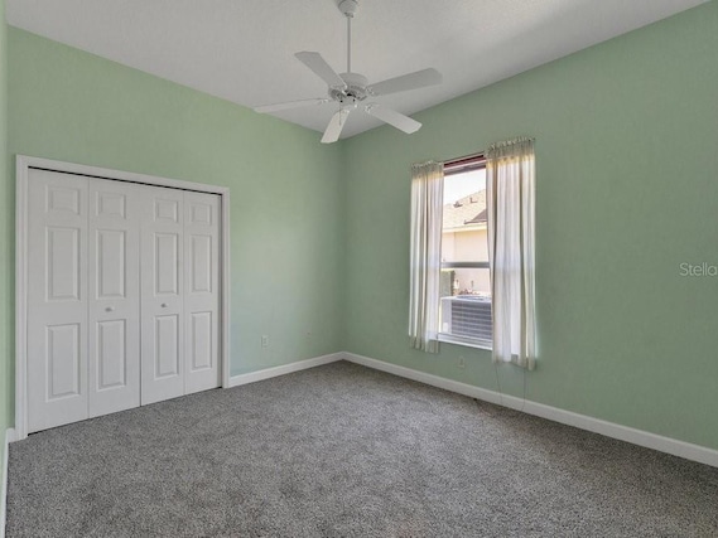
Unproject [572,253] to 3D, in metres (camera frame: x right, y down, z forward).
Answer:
(1.72, -0.12, 3.04)

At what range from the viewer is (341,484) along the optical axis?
7.26 feet

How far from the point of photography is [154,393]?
135 inches

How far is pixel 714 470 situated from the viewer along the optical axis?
238 centimetres

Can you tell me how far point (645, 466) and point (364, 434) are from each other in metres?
1.85

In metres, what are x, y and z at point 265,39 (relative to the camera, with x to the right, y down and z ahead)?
(-0.71, -1.74, 2.81)

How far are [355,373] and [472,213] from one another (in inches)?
88.9

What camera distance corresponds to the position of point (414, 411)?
3336mm

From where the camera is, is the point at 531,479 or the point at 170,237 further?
the point at 170,237

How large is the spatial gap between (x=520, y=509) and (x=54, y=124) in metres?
4.12

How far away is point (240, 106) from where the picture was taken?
157 inches

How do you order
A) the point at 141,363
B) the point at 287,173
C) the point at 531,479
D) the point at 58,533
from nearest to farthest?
the point at 58,533
the point at 531,479
the point at 141,363
the point at 287,173

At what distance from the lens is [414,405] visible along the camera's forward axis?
11.4ft

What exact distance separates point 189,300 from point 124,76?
2.08m

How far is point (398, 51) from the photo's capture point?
2956 mm

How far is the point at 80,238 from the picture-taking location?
3.01 m

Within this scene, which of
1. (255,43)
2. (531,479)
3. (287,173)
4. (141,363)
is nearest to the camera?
(531,479)

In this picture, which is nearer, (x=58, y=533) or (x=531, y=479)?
(x=58, y=533)

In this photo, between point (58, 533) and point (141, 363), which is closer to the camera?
point (58, 533)

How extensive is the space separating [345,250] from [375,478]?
10.5 feet

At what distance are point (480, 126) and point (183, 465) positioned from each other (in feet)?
12.2

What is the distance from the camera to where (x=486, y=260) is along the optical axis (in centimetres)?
367

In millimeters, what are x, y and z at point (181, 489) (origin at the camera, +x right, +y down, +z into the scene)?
(-1033, 1280, 2141)
